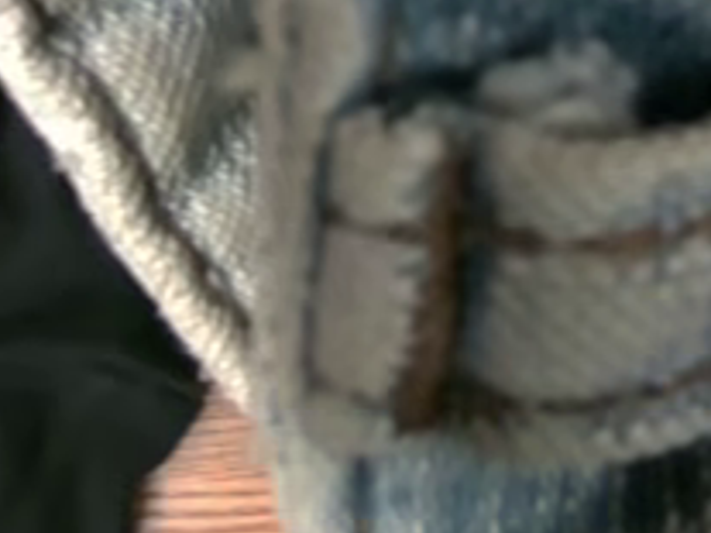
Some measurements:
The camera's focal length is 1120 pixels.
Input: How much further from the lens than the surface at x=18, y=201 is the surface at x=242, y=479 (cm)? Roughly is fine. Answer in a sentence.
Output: The surface at x=242, y=479 is more remote from the camera than the surface at x=18, y=201 by 5 centimeters.
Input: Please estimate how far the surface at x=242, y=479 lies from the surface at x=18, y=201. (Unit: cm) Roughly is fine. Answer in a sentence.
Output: Measured in 3D, the distance from the surface at x=242, y=479 to the surface at x=18, y=201 is 10 centimeters.
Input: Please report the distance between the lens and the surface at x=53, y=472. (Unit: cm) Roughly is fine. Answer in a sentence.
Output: Seen from the camera, the surface at x=53, y=472 lies at a depth of 30 centimeters.
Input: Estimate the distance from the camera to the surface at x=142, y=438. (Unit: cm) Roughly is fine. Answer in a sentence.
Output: The picture puts the surface at x=142, y=438 at a depth of 30 centimeters.
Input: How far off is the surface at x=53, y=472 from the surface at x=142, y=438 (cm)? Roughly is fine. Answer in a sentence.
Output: Taking depth into account, the surface at x=142, y=438 and the surface at x=53, y=472 are 2 centimeters apart.
